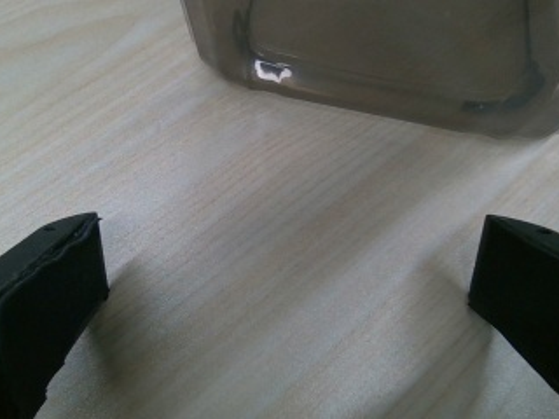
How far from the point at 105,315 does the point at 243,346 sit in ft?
0.120

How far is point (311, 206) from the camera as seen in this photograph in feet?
0.369

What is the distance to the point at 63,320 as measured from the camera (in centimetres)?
6.8

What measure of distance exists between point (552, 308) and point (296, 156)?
7.4 cm

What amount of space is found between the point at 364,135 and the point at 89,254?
0.089m

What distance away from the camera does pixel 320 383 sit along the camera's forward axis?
0.092 metres

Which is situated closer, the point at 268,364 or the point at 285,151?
the point at 268,364

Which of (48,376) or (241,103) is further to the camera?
(241,103)

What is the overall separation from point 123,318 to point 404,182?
89 millimetres

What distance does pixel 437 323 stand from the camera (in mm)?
100

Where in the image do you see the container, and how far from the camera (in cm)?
(390, 53), 14.0 cm

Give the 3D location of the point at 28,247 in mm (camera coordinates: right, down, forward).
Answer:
(-47, 7, 68)

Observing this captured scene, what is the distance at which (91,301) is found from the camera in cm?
7.9

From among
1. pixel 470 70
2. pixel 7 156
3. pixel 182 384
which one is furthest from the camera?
pixel 470 70

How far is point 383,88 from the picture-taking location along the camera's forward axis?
133mm

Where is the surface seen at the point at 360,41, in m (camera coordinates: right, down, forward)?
(0.030, -0.062, 0.142)

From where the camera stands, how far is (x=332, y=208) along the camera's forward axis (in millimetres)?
113

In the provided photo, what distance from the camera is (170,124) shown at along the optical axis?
4.77 inches
